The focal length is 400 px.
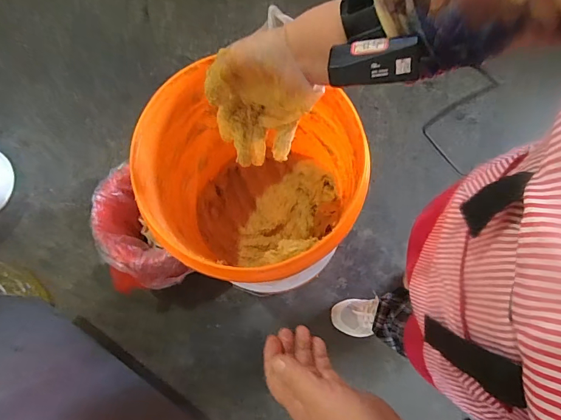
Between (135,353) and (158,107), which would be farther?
(135,353)

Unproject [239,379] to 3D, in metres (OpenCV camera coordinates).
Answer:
(-0.112, 0.473, 1.111)

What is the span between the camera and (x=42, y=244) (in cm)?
121.9

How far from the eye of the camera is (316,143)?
0.71 meters

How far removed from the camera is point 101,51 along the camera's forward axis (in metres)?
1.32

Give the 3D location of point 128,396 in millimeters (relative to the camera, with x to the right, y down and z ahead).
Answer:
(-317, 391, 847)

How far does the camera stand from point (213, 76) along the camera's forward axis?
0.40 meters

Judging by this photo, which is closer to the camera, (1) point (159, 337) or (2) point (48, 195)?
(1) point (159, 337)

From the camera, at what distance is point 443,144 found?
1.24 meters

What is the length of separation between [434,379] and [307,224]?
0.35 meters

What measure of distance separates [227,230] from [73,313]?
25.03 inches

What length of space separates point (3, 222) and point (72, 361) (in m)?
0.66

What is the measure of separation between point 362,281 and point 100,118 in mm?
975

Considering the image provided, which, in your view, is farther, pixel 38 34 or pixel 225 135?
pixel 38 34

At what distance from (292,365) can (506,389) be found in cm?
16.5

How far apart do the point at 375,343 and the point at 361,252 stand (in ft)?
0.86

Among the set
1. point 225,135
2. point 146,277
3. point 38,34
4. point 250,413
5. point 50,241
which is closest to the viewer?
point 225,135

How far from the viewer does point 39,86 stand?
133.8 cm

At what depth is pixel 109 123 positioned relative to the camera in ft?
4.26

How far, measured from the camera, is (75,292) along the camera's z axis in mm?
1188

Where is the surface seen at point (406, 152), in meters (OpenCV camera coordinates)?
(0.405, -0.185, 1.247)

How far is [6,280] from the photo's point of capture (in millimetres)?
1109

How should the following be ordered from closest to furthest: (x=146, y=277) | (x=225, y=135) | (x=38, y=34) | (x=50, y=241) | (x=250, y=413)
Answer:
(x=225, y=135) < (x=146, y=277) < (x=250, y=413) < (x=50, y=241) < (x=38, y=34)
